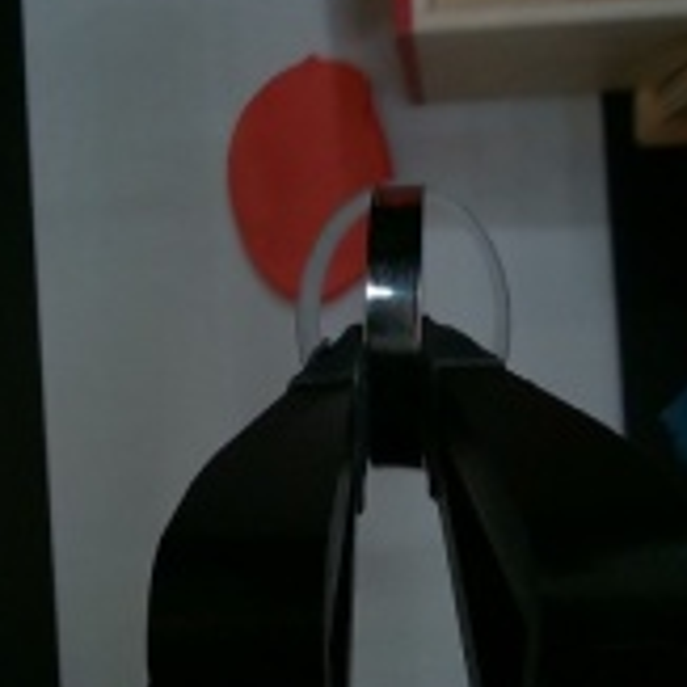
Prompt: Tell me how far it is between point <61, 537> and point <82, 495>. Use cm. Round it. Spell it out.
Response: two centimetres

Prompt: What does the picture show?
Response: A black gripper holds a ring-shaped tool with a shiny metal strap above a flat red piece on a white surface.

Prompt: How far is the white cutting board @ <153, 368> from me, looking through this camera? Use cm. Round it. Spell it out.
Response: thirty centimetres

Prompt: Say the depth of the red dough disc @ <301, 174>. Use cm. Round it. Spell it out.
Response: twenty-nine centimetres

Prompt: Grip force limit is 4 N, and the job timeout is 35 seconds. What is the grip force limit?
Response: The grip force limit is 4 N.

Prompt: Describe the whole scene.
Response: A dark two-fingered gripper reaches up from the bottom of the view, holding a round ring with a shiny metal strap. Beneath it, a flat, red, roughly oval piece lies on a white surface with dark areas on either side. Part of a pale wooden box-like object with a red edge is visible at the top right.

Prompt: How far into the scene is point <61, 537>, counting from the camera? Use cm. Round it. Spell it out.
Response: thirty-two centimetres

